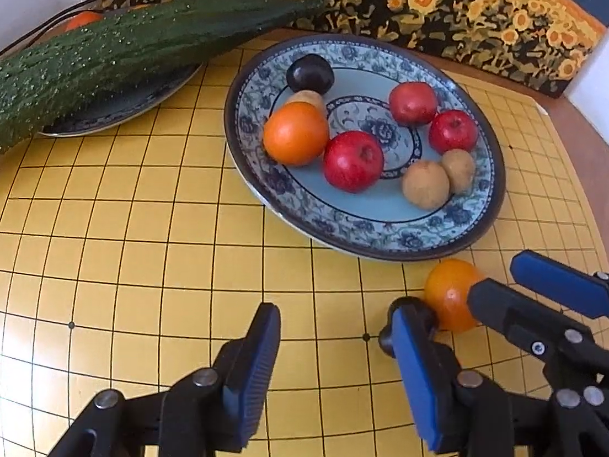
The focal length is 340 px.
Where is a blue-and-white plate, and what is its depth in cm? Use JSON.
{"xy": [365, 244], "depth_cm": 15.5}
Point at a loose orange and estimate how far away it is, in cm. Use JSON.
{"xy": [450, 294], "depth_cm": 14.2}
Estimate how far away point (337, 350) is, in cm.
14.5
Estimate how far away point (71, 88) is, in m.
0.126
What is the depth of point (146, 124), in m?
0.174
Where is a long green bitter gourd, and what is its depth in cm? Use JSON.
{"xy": [100, 65], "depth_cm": 13.0}
